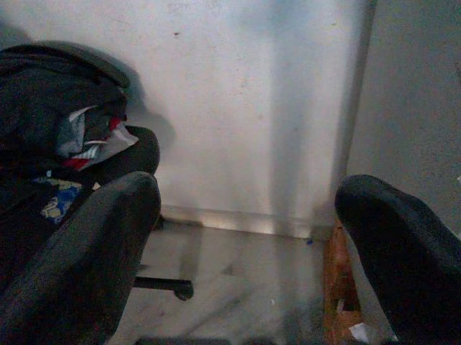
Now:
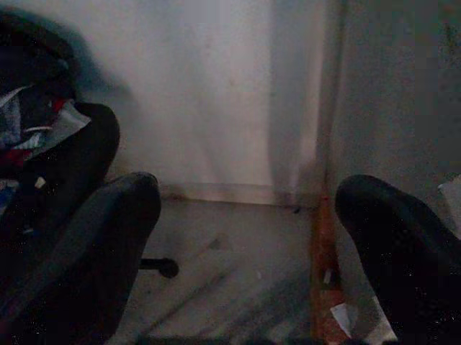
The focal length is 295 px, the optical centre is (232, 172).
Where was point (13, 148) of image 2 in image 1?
[73, 157]
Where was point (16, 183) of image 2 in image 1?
[80, 185]
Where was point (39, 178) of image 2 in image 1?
[96, 183]
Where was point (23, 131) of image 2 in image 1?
[84, 143]
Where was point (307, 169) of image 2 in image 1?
[321, 202]
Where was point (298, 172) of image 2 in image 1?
[313, 203]
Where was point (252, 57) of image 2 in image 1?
[281, 96]
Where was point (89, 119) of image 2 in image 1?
[137, 139]
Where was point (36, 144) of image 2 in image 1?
[93, 155]
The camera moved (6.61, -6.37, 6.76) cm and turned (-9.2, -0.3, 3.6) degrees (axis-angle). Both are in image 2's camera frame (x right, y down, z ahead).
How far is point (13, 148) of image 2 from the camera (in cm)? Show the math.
Match in image 1: (73, 157)
Lens distortion: small
Corrected for the turn = (73, 157) rotated by (9.2, 0.3, -3.6) degrees = (70, 119)
Shift in x = 70 - 13 = 57 px
Pixels from centre = 70 - 232 = -162 px
Depth = (focal length * move right - pixels from centre * move ahead) / shift = (295 * 6.61 - (-162) * 6.76) / 57 = (1949.95 - (-1095.12)) / 57 = 3045.07 / 57 = 53.4 cm
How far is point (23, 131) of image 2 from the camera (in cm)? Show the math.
Match in image 1: (84, 143)
Lens distortion: small
Corrected for the turn = (84, 143) rotated by (9.2, 0.3, -3.6) degrees = (79, 104)
Shift in x = 79 - 23 = 56 px
Pixels from centre = 79 - 232 = -153 px
Depth = (focal length * move right - pixels from centre * move ahead) / shift = (295 * 6.61 - (-153) * 6.76) / 56 = (1949.95 - (-1034.28)) / 56 = 2984.23 / 56 = 53.3 cm
